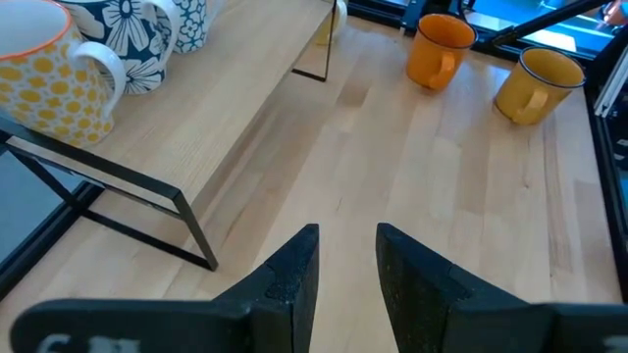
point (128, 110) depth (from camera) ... 34 cm.
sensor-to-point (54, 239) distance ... 39 cm.
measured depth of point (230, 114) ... 35 cm.
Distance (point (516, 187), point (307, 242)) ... 53 cm.
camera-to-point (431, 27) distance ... 61 cm.
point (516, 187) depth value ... 51 cm.
